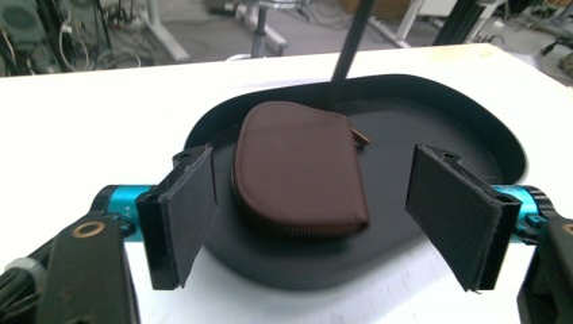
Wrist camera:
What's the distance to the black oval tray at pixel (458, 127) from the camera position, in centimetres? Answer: ~30.4 cm
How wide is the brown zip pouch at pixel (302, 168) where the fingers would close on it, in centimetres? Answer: ~8.4 cm
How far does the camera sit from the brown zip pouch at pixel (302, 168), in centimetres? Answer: ~19.2 cm
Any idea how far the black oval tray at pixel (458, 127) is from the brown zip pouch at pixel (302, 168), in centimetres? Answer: ~20.7 cm
